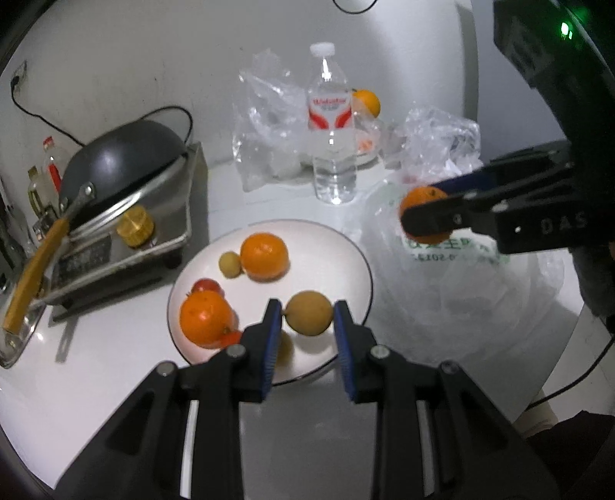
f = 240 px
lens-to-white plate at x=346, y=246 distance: 215 mm
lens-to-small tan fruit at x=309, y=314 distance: 112 mm
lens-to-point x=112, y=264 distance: 182 mm
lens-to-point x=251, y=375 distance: 71 mm
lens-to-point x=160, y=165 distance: 310 mm
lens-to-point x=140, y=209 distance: 188 mm
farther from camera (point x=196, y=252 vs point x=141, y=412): Point x=196, y=252
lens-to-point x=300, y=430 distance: 122 mm
